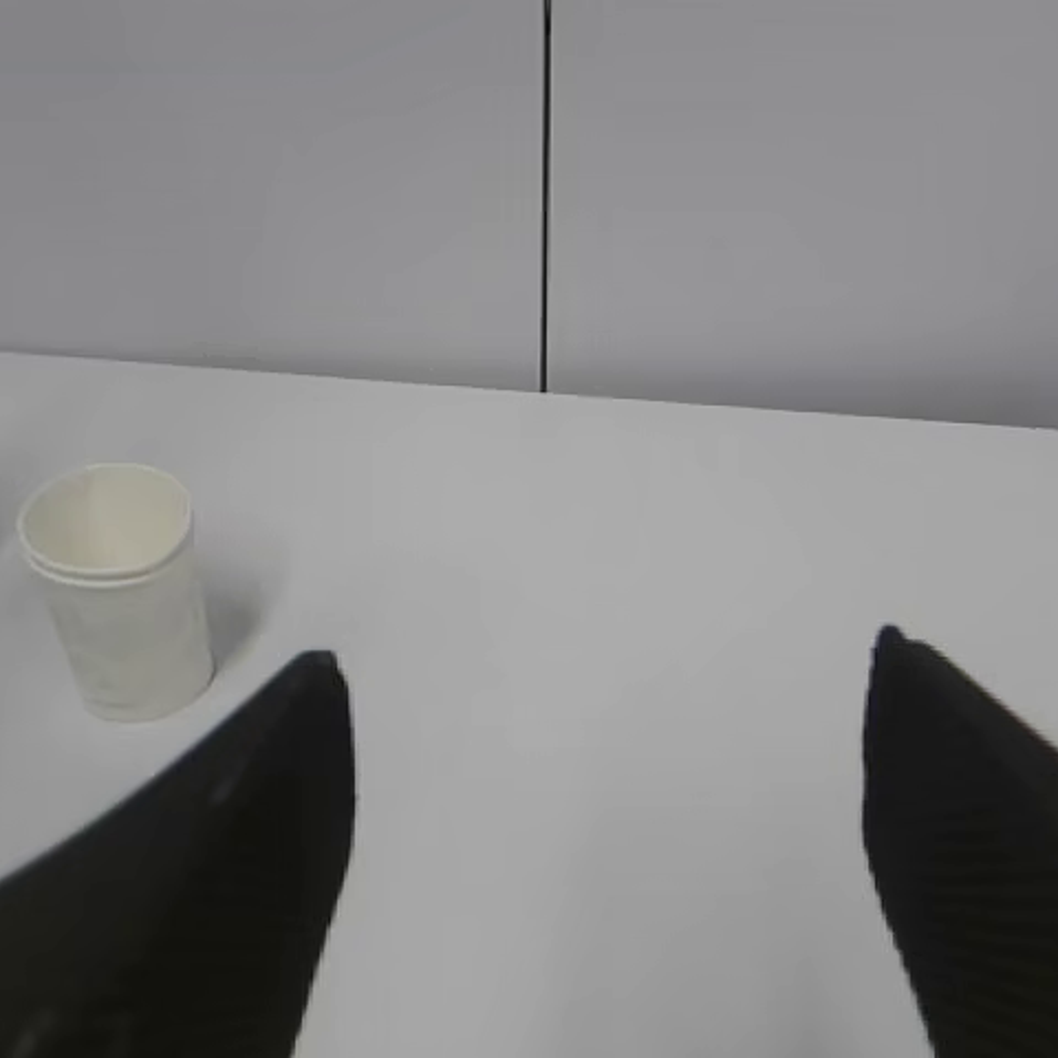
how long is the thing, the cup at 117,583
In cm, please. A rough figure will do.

Around 11 centimeters, longest side.

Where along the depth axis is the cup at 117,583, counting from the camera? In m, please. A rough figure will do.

0.41 meters, roughly.

